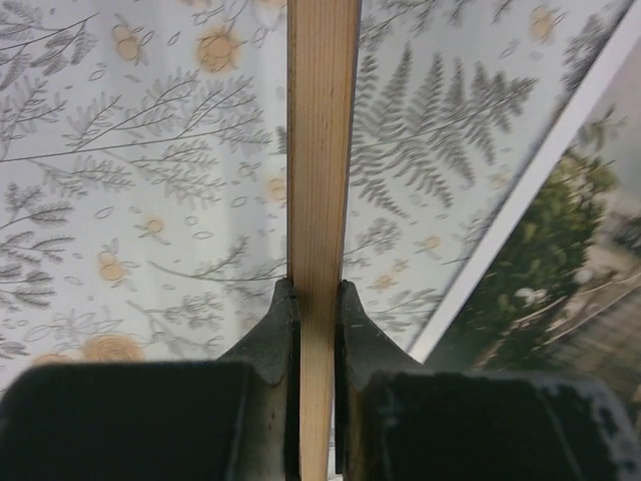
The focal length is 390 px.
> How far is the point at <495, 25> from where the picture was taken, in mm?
about 219 mm
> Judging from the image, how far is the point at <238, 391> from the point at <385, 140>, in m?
about 0.212 m
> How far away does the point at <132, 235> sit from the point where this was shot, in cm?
about 23.9 cm
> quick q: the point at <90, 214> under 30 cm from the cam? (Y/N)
Y
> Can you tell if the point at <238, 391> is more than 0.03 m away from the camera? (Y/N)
Y
